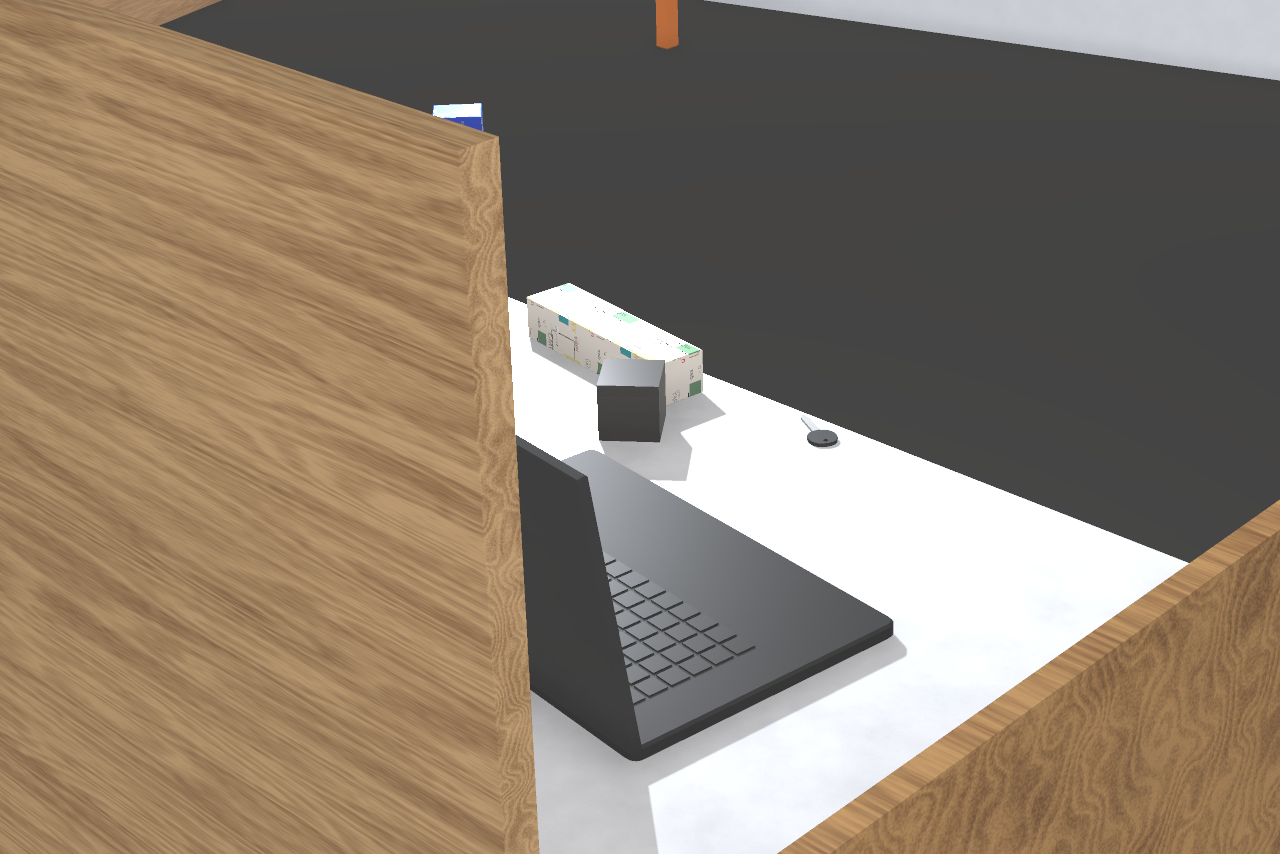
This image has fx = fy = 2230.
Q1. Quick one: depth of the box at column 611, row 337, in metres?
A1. 1.89 meters

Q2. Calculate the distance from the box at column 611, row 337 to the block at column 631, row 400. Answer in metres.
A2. 0.12 meters

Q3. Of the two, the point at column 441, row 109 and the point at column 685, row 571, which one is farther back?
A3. The point at column 441, row 109

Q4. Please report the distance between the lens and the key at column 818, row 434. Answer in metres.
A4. 1.80 meters

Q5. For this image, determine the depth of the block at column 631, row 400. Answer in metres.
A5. 1.78 meters

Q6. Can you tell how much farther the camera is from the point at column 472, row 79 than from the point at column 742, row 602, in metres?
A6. 3.45 meters

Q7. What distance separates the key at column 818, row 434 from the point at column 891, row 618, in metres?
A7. 0.28 meters

